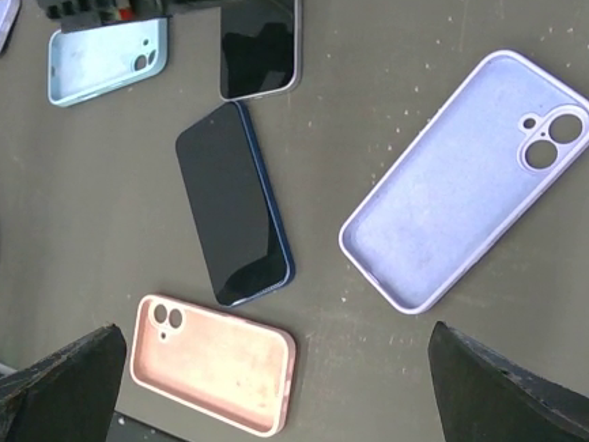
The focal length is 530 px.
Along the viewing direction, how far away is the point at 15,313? 55.0 centimetres
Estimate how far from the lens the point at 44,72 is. 55.9 centimetres
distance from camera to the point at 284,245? 37.5 centimetres
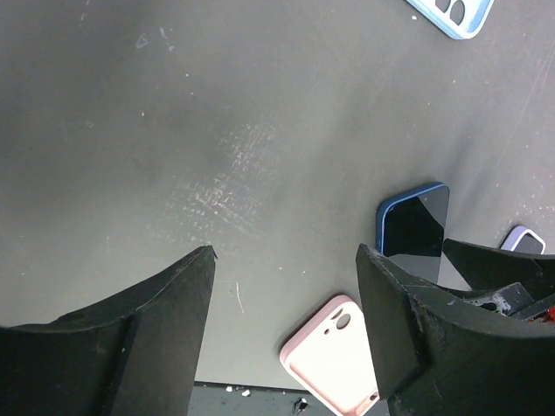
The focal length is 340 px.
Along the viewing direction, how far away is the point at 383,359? 10.7 centimetres
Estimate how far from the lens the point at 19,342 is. 4.6 centimetres
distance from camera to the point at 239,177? 19.9 centimetres
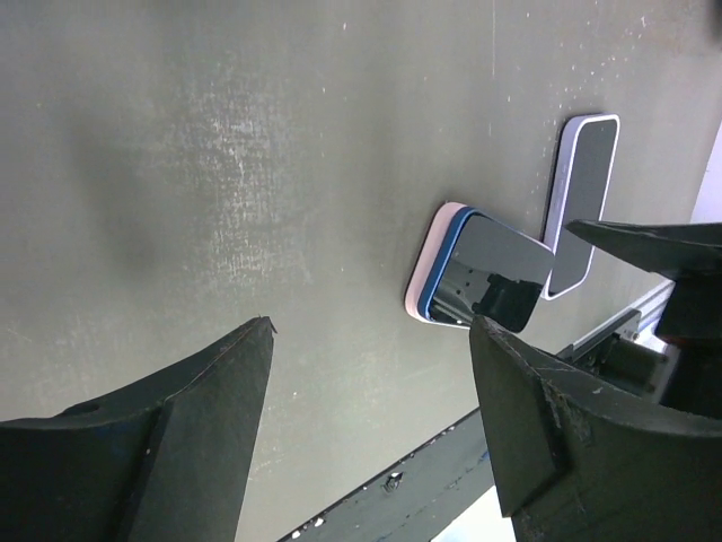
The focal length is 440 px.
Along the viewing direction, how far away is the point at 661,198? 52.7 centimetres
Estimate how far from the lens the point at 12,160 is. 13.1 centimetres
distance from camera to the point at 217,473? 9.9 centimetres
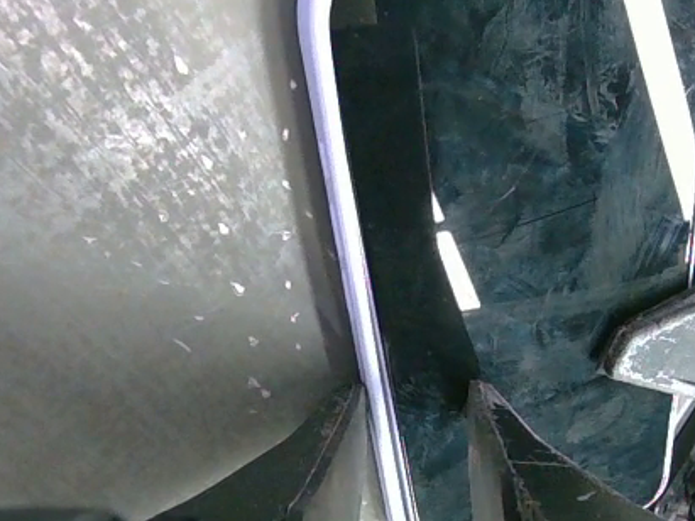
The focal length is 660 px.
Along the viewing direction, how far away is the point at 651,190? 13.9 centimetres
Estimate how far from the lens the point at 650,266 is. 14.7 centimetres
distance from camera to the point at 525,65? 12.4 centimetres
